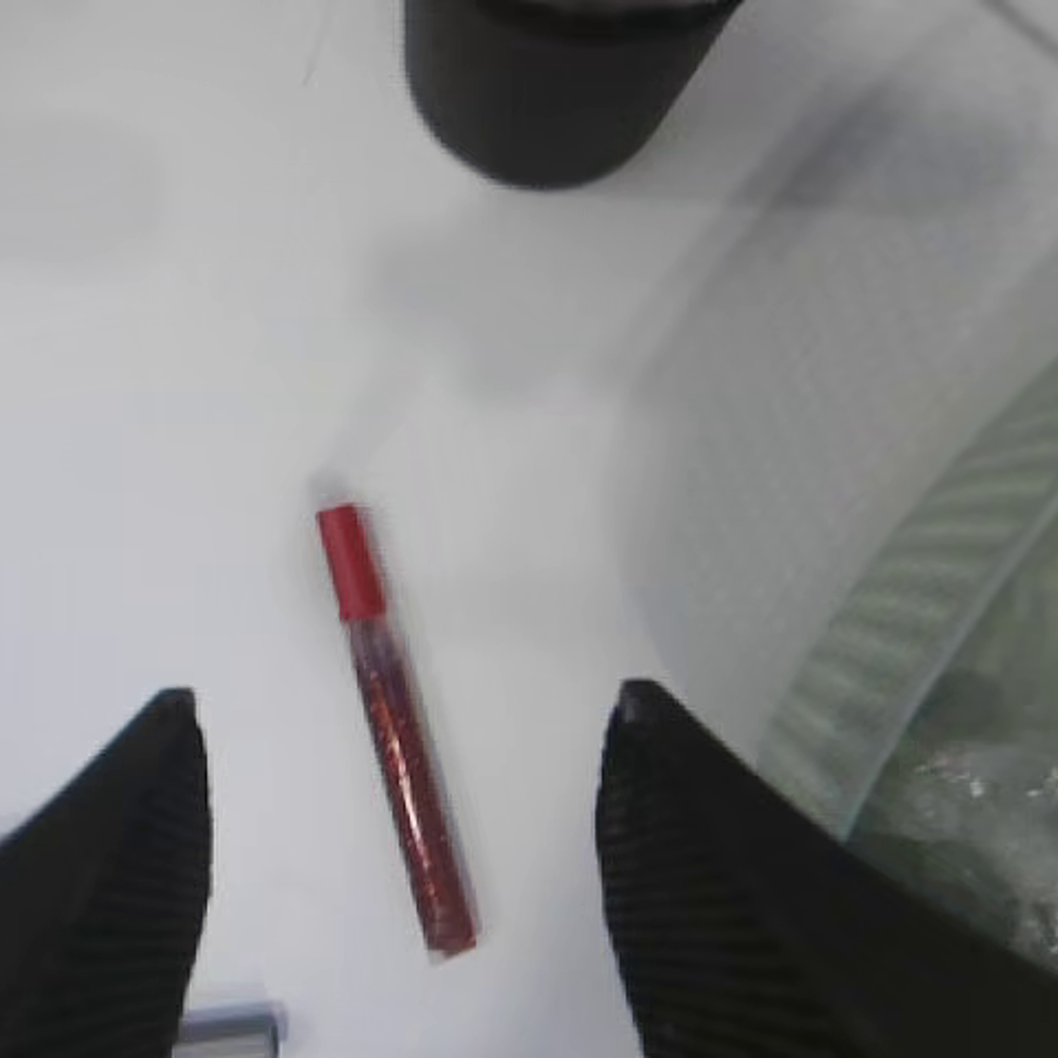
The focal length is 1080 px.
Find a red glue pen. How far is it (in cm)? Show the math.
Pixel: (395, 730)
Edge pixels: (339, 508), (454, 952)
Size in the image = √((454 − 339)² + (952 − 508)²) = 459 px
Physical size ≈ 12.6 cm
Depth = focal length × physical size ÷ size in the image = 1080 × 12.6 ÷ 459 = 29.6 cm
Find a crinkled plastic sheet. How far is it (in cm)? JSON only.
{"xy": [1001, 818], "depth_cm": 27.1}
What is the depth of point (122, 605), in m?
0.312
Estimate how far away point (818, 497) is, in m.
0.312
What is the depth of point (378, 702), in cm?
30.1
